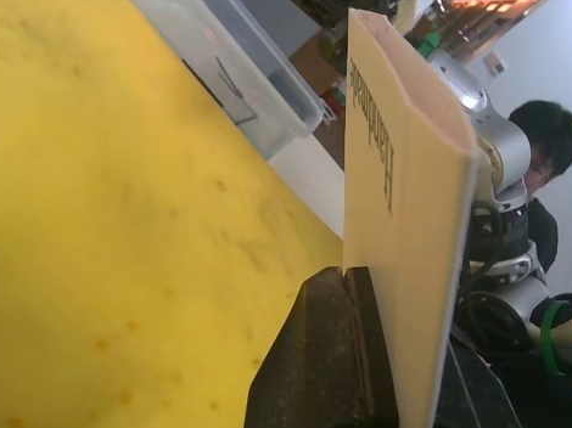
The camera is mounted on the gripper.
- How far is pixel <125, 100> from where the picture was taken?
- 32.5 centimeters
- Which is further off, pixel <150, 113> or pixel <399, 135>?
- pixel <150, 113>
- How far off is pixel <150, 113> from pixel <515, 315>?
- 32.3 centimeters
